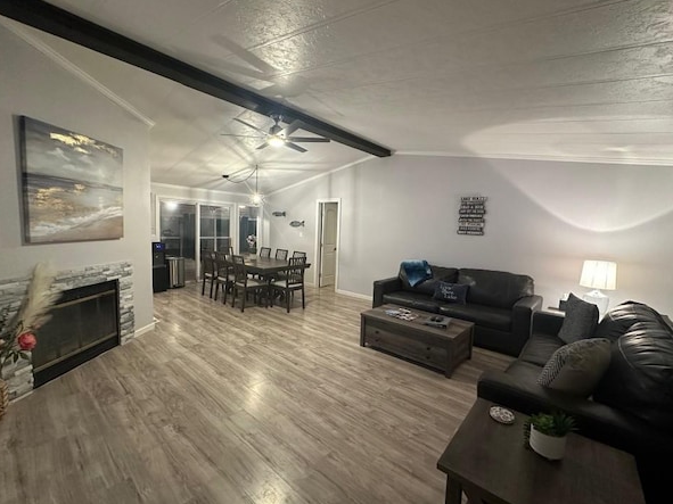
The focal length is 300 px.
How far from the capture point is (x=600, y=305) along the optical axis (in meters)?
3.63

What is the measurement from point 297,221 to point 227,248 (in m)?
2.03

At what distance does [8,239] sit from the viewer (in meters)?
2.33

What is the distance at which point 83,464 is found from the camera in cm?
185

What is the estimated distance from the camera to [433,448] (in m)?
2.08

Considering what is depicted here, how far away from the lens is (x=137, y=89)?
3.08 m

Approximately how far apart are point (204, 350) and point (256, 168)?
4136 mm

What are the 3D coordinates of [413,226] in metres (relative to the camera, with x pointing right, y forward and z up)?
(1.42, 5.49, 0.46)

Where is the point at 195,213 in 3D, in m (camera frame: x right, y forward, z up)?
(-3.51, 7.39, 0.96)

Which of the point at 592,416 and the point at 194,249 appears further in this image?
the point at 194,249

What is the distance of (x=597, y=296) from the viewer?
3.61 meters

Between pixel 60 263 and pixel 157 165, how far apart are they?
3.21 metres

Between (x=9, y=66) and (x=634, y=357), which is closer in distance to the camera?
(x=634, y=357)

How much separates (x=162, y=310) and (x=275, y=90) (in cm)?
402

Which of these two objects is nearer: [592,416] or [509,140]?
[592,416]

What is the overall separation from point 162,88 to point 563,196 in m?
5.09

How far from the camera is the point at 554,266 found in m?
4.21

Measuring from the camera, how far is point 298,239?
762 cm

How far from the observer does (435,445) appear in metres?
2.12

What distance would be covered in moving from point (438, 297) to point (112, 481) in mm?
3920

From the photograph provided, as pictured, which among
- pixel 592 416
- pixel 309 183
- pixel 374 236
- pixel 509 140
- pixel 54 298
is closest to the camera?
pixel 592 416

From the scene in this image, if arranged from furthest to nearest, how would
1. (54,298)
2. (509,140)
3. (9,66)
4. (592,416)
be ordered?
(509,140), (54,298), (9,66), (592,416)

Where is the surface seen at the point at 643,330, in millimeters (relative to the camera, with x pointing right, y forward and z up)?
(1908, 1855, -488)
